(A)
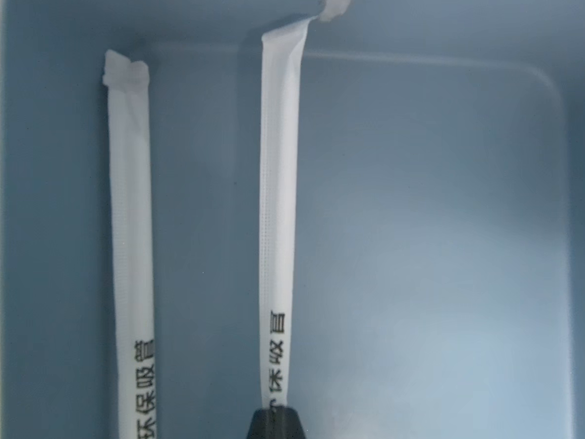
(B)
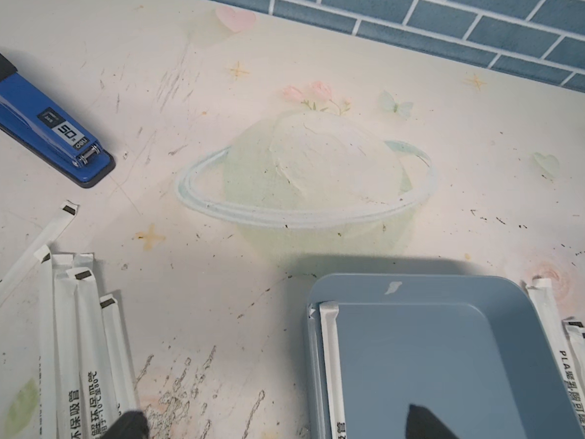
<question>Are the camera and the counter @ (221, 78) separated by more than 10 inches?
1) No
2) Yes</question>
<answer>2) Yes</answer>
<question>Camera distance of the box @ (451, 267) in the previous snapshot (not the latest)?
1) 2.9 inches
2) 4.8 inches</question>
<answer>2) 4.8 inches</answer>
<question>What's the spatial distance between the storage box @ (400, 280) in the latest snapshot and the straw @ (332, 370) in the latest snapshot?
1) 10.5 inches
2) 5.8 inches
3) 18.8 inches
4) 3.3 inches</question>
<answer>4) 3.3 inches</answer>
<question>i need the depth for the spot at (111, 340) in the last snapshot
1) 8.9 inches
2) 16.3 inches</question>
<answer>1) 8.9 inches</answer>
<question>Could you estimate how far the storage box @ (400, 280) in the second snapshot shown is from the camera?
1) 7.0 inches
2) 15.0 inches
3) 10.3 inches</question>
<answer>3) 10.3 inches</answer>
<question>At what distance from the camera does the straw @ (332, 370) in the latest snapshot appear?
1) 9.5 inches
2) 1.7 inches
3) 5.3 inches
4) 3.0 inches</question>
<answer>1) 9.5 inches</answer>
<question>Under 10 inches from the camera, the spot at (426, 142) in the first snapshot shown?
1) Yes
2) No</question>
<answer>1) Yes</answer>
